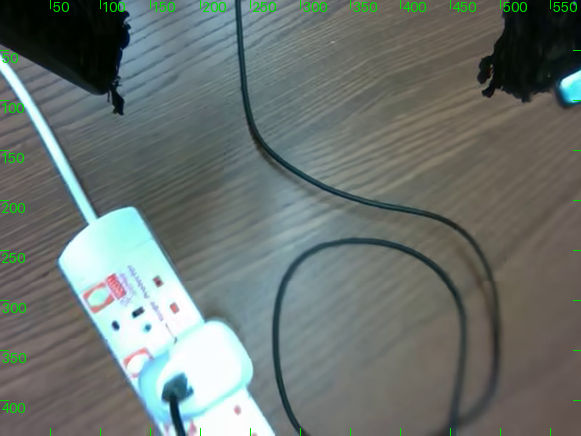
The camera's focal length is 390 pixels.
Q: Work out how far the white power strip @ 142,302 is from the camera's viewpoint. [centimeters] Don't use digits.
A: Twenty-eight centimetres
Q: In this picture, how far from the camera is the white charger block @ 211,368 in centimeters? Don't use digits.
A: Twenty-five centimetres
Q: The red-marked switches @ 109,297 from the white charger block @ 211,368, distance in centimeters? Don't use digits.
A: Nine centimetres
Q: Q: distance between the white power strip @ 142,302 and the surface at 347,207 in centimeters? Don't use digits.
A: Eighteen centimetres
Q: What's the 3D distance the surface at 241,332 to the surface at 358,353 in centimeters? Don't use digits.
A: Ten centimetres
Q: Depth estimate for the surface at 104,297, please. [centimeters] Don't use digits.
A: Twenty-eight centimetres
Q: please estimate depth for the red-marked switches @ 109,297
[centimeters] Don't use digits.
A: Twenty-eight centimetres
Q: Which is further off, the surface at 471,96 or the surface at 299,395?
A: The surface at 471,96
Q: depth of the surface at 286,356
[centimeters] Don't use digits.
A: Thirty-one centimetres
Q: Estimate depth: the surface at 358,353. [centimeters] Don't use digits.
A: Thirty-two centimetres
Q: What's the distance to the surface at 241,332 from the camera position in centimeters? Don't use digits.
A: Thirty-one centimetres
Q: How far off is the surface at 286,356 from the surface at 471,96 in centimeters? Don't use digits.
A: Twenty-nine centimetres
